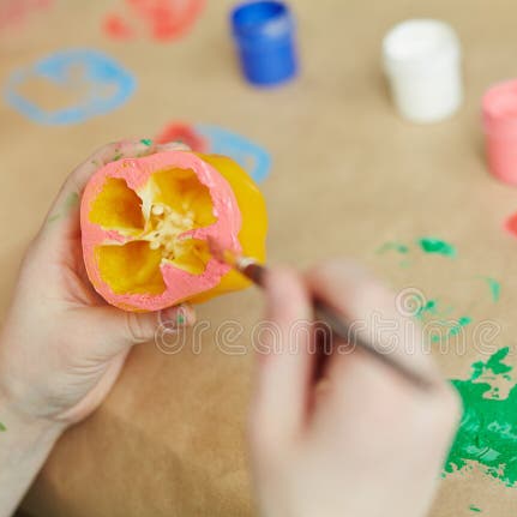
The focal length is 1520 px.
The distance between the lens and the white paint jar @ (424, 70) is 72.5 cm.
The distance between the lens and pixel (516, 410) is 60.1 cm.
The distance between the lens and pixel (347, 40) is 81.3 cm.
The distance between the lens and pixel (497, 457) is 58.8 cm.
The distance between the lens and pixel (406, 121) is 74.9 cm.
